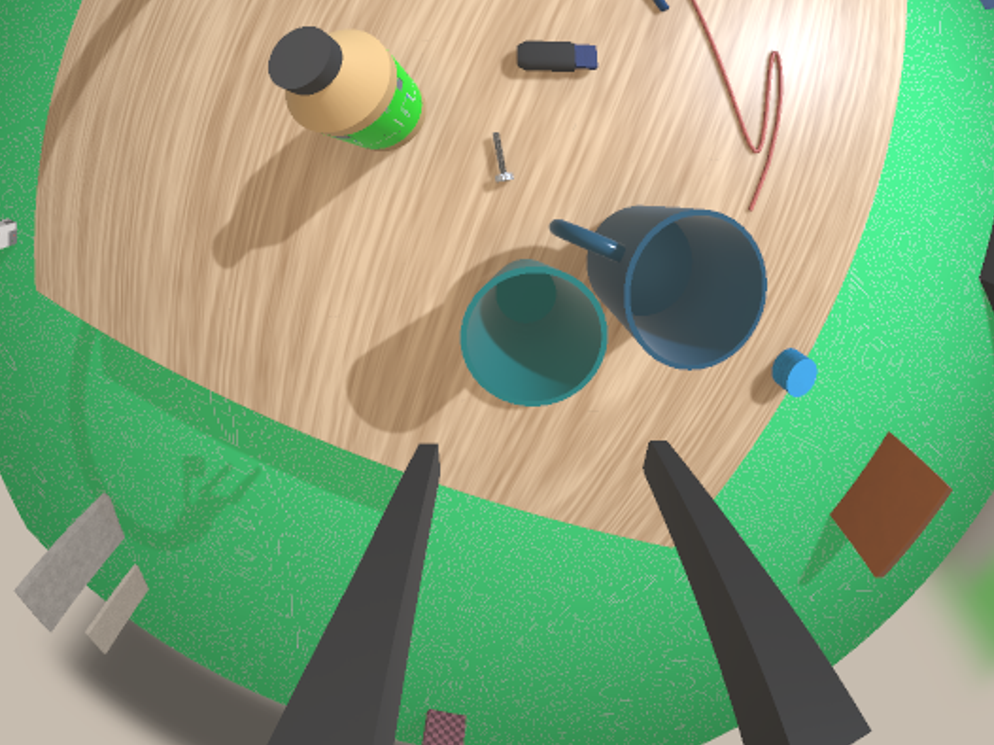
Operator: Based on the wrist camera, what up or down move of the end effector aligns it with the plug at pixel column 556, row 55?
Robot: Up: 0.178 meters.
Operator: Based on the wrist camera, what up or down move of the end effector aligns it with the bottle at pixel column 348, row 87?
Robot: Up: 0.132 meters.
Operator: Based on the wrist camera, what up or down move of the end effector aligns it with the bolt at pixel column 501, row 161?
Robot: Up: 0.101 meters.
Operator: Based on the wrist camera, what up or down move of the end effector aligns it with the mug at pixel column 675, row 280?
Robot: Up: 0.025 meters.
